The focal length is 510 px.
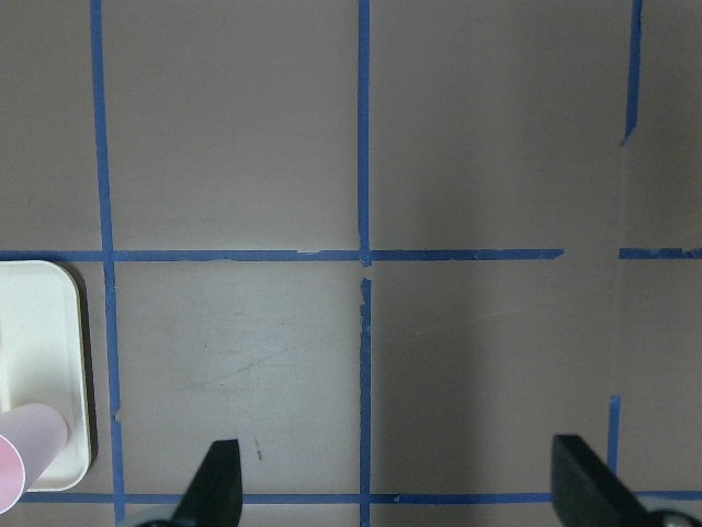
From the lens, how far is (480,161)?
46.7 cm

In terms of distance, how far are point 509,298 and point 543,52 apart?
225 mm

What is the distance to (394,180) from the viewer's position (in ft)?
1.54

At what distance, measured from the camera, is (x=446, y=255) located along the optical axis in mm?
475

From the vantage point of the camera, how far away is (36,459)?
429mm

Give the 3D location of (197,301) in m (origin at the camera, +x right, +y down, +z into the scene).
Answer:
(-0.147, 0.034, 0.479)

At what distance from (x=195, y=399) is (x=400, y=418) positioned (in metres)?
0.20

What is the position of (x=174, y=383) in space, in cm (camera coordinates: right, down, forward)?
(-17.2, 11.3, 48.7)

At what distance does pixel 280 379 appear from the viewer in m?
0.49

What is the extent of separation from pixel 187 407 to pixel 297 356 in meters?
0.12

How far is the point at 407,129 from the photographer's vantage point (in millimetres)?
464

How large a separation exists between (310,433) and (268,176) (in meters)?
0.25

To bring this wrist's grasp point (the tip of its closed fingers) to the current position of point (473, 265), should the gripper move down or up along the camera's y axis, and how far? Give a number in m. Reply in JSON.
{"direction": "up", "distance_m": 0.058}

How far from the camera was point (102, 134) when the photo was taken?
464 mm

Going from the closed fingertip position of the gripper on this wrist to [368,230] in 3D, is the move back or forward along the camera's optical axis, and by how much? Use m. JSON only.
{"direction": "forward", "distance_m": 0.313}

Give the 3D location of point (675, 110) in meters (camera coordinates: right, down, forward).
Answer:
(0.293, -0.142, 0.462)

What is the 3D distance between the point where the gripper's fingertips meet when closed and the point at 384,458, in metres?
0.36

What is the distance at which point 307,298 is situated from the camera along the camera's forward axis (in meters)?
0.48

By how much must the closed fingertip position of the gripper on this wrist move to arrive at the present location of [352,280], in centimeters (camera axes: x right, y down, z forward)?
(-1.4, -4.3, 31.7)

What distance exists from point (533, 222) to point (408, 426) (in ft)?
0.74

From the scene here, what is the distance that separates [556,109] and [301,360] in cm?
33.1

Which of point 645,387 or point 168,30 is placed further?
point 645,387

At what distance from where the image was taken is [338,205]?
0.47 meters
